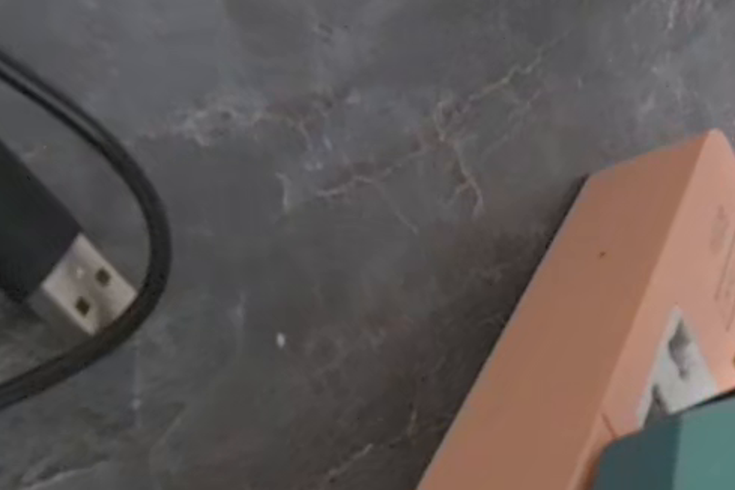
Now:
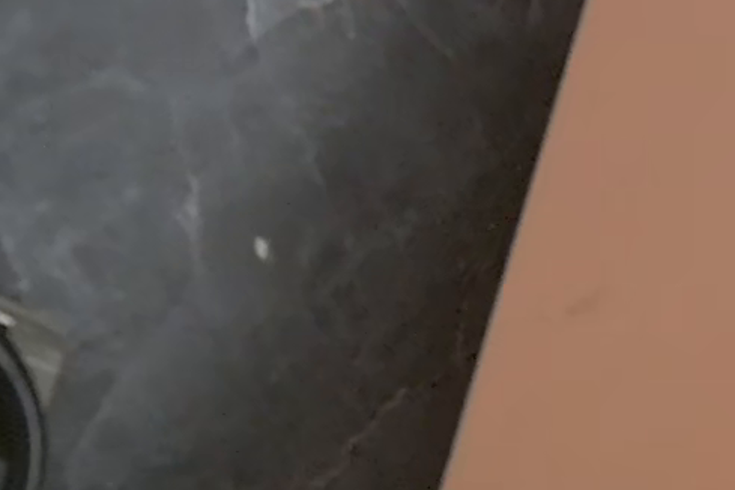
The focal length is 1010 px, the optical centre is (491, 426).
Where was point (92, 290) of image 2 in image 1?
[175, 351]
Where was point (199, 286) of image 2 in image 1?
[239, 357]
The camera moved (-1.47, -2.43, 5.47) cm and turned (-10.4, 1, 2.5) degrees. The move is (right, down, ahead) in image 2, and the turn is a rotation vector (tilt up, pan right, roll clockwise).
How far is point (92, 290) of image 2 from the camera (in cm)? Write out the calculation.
Same point in image 1: (175, 351)
Lens distortion: small, but non-square pixels can throw off triangulation
Estimated depth ≈ 9.4 cm
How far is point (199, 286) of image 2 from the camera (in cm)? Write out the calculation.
Same point in image 1: (239, 357)
Lens distortion: small, but non-square pixels can throw off triangulation
Estimated depth ≈ 10.2 cm
